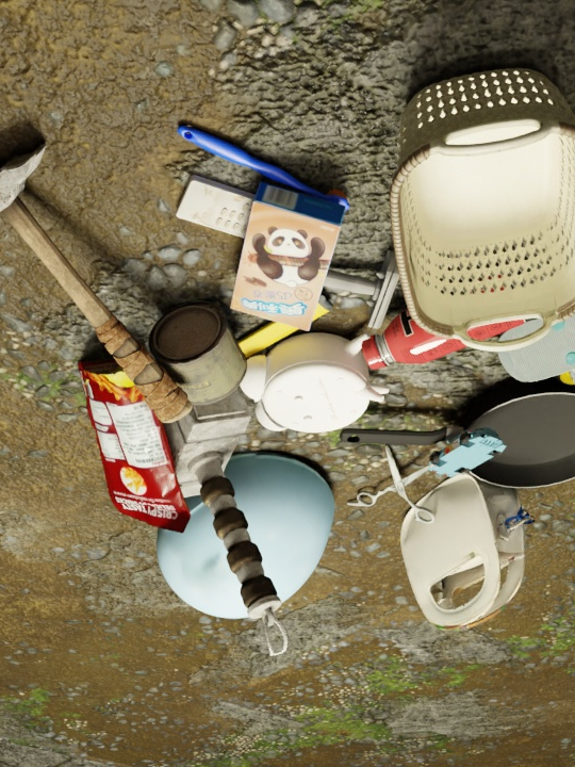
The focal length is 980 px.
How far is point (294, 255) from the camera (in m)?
0.960
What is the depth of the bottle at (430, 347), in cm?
105.7
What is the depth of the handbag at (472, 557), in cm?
133.7
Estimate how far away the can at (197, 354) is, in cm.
107.1
